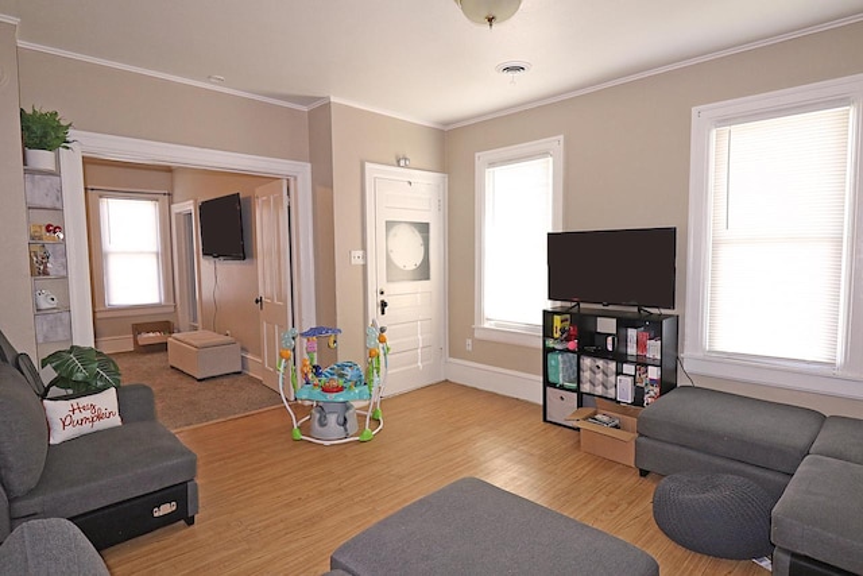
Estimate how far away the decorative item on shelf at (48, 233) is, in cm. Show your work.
Edges: (29, 232), (63, 232)
Physical size: about 21.7 cm
Size in the image = 63 - 29 = 34 px
Focal length: about 490 px
Distance = focal length * physical size / size in the image = 490 * 21.7 / 34 = 312.7 cm
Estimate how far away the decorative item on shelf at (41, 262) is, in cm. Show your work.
Edges: (40, 243), (40, 276)
Physical size: about 20.7 cm
Size in the image = 276 - 243 = 33 px
Distance = focal length * physical size / size in the image = 490 * 20.7 / 33 = 307.4 cm
